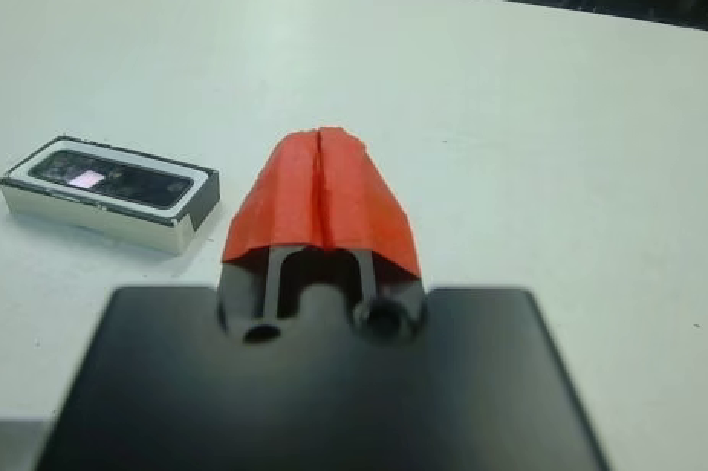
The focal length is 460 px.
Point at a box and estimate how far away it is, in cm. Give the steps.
Pixel: (112, 190)
Edges: (13, 169), (208, 215)
Size in pixels = √((208 - 13)² + (215 - 169)²) = 200 px
Physical size ≈ 10.9 cm
Depth = focal length × physical size / size in pixels = 460 × 10.9 / 200 = 25.1 cm
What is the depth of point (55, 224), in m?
0.25
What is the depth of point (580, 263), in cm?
24.3
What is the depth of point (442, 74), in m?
0.43
